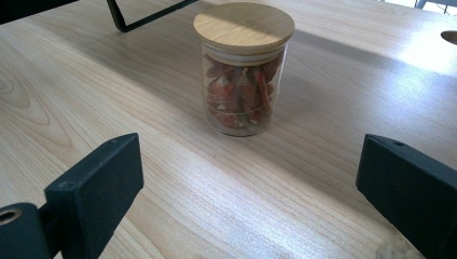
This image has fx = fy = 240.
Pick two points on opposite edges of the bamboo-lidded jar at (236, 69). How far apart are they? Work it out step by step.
Real size ~ 5.7 cm
Endpoints: (203, 69), (281, 69)
Size in the image = 281 - 203 = 78 px
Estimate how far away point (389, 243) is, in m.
0.14
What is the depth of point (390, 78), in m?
0.27
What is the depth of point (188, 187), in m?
0.17
